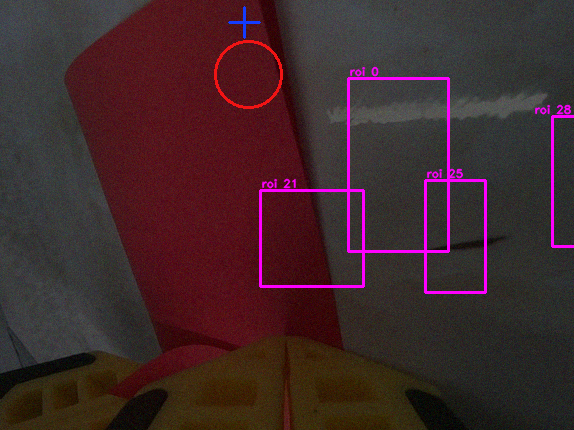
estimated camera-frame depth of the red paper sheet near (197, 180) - 95 millimeters
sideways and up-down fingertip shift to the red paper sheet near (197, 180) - left by 25 millimeters, then up by 40 millimeters
